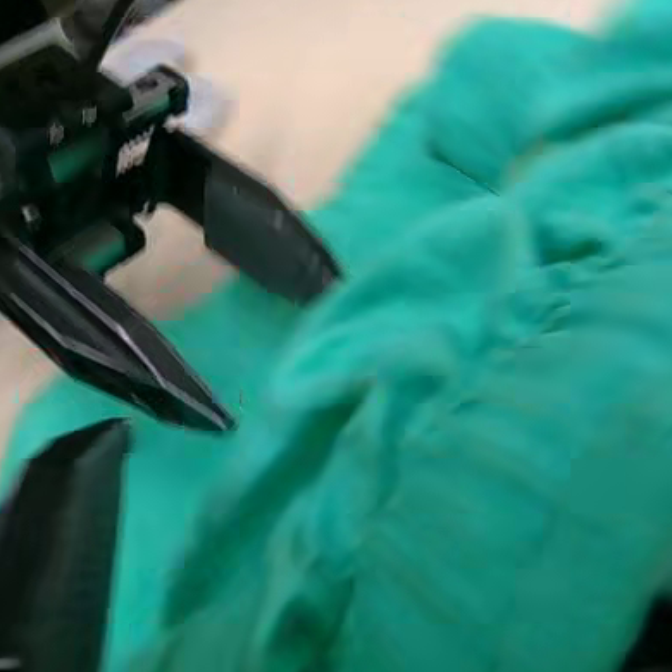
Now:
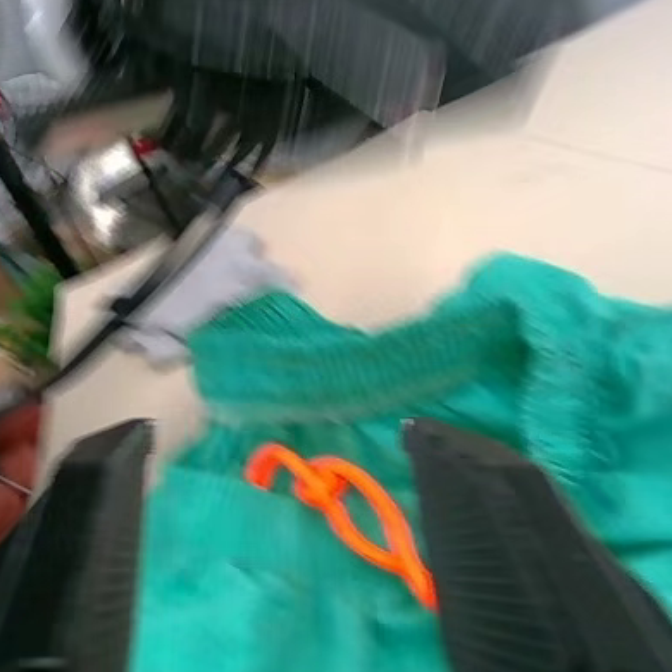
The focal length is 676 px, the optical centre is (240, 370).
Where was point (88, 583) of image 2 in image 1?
on the gripper
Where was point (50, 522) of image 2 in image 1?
on the gripper
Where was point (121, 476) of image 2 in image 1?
on the gripper
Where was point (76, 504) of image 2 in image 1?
on the gripper
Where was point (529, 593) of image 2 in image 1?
on the gripper
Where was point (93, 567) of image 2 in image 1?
on the gripper
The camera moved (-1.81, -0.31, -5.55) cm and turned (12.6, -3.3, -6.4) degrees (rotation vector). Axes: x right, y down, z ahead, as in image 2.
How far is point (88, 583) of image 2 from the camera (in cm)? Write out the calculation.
Match in image 1: it moves with the camera, so can't triangulate
Depth: about 6.4 cm
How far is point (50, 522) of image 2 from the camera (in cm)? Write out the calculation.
Match in image 1: it moves with the camera, so can't triangulate
Depth: about 7.0 cm
